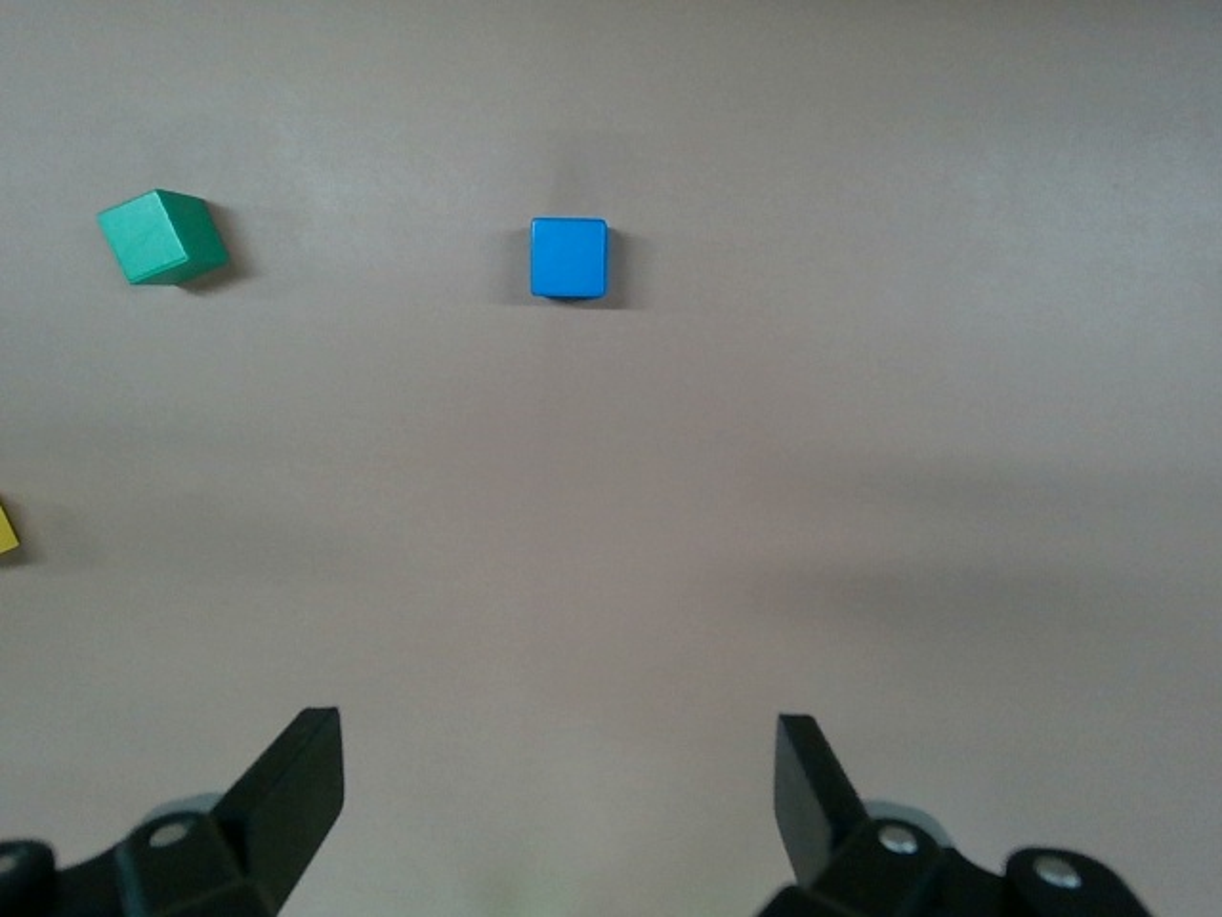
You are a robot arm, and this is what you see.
What's the distance to the blue cube at 566,243 from the camera position? Spell it out. Answer: Forty-eight centimetres
What's the actual width across the blue cube at 566,243? Spell it out. Answer: Five centimetres
